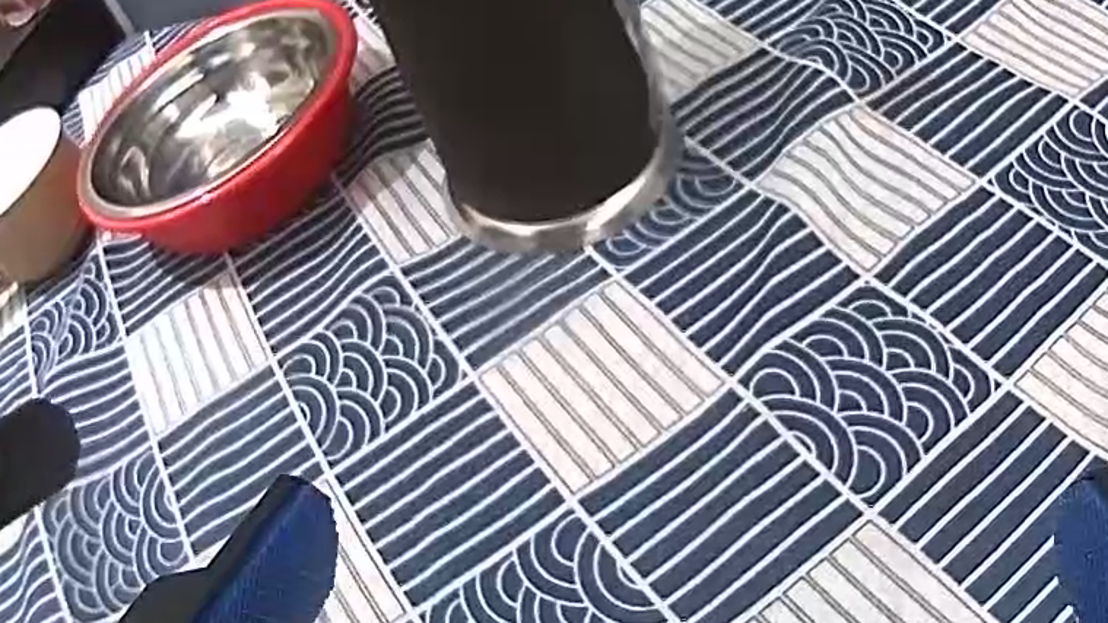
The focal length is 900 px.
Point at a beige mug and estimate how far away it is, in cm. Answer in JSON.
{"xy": [6, 194], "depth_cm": 40.9}
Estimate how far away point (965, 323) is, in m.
0.343
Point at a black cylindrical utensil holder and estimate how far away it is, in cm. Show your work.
Location: (527, 56)
Endpoints: (400, 66), (635, 8)
Apparent span = sqrt((635 - 400)^2 + (66 - 8)^2) = 242 px
True span ≈ 9.8 cm
Depth = focal length * true span / apparent span = 900 * 9.8 / 242 = 36.4 cm
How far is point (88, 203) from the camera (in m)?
0.401
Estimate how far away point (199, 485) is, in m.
0.347
